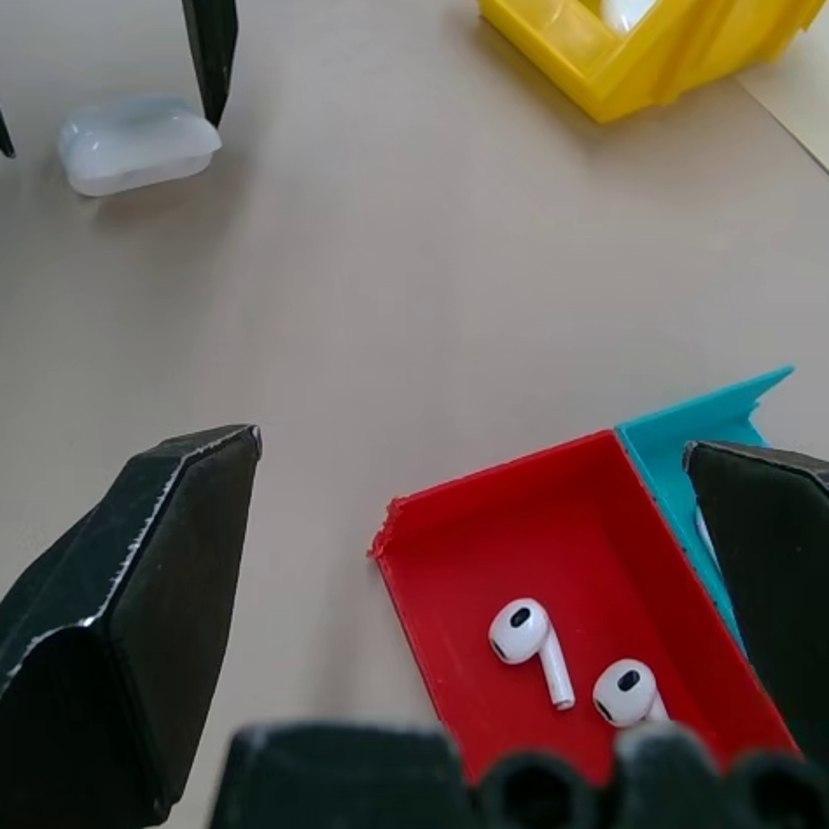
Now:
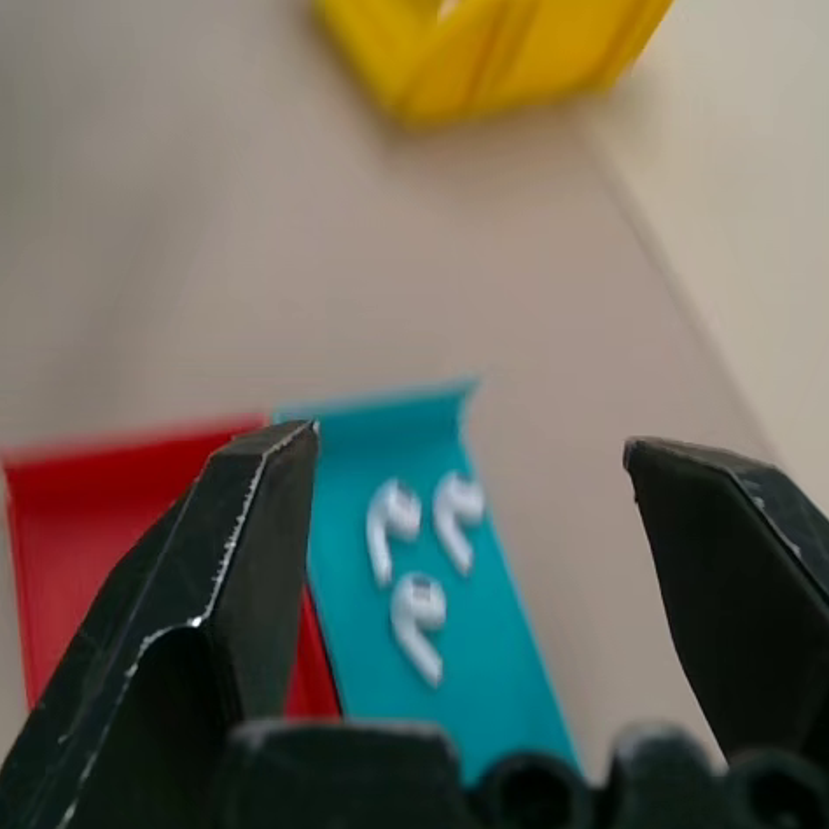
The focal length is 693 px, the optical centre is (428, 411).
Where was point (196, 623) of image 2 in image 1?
on the gripper
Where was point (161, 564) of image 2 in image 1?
on the gripper
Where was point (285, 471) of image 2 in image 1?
on the gripper
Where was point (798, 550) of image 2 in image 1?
on the gripper
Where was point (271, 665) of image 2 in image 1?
on the gripper
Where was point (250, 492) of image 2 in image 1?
on the gripper
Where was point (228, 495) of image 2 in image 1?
on the gripper
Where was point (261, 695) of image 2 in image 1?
on the gripper
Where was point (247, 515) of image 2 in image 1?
on the gripper
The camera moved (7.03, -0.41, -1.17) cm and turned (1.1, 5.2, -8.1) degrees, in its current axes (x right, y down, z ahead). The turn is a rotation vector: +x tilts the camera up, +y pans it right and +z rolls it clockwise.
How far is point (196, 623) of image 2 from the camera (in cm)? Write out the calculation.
Same point in image 1: it moves with the camera, so can't triangulate
Depth by eye ≈ 5.8 cm
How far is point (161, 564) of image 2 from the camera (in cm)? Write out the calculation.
Same point in image 1: it moves with the camera, so can't triangulate
Depth by eye ≈ 6.3 cm
